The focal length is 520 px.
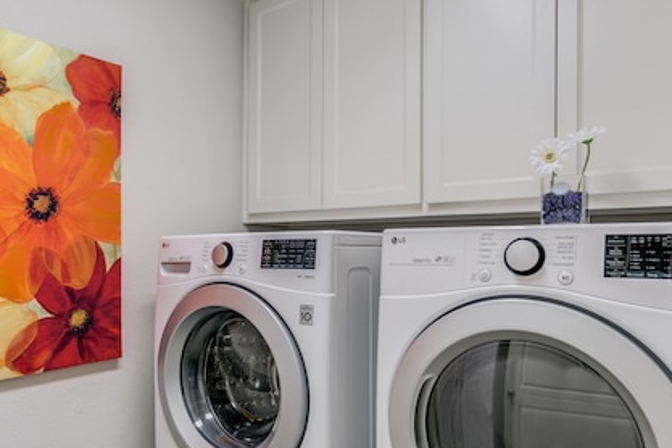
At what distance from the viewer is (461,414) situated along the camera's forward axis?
1189 mm

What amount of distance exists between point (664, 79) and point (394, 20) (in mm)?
802

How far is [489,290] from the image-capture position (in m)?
1.10

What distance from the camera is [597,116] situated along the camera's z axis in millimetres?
1464

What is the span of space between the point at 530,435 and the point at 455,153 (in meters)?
0.85

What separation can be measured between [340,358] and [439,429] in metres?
0.28

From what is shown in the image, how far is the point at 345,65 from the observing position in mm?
1876

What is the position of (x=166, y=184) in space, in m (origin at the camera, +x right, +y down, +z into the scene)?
(-0.61, -0.14, 1.83)

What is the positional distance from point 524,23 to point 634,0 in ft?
0.85

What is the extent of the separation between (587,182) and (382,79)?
719 millimetres

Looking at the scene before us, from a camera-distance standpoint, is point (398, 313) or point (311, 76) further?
point (311, 76)

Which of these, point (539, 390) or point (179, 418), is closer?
point (539, 390)

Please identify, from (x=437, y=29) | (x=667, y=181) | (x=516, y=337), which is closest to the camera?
(x=516, y=337)

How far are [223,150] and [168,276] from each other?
0.69 m

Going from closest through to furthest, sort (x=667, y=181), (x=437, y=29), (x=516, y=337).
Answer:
(x=516, y=337), (x=667, y=181), (x=437, y=29)

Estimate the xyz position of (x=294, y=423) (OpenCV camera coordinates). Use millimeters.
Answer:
(-106, 493, 1253)

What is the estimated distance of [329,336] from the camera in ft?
4.07

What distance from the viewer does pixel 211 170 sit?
2.01 m

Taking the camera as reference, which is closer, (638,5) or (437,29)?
(638,5)

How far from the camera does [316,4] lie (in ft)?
6.42

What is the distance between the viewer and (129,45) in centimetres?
173

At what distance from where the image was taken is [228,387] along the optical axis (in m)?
1.55

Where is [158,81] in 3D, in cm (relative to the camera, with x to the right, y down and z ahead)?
(-63, -50, 183)
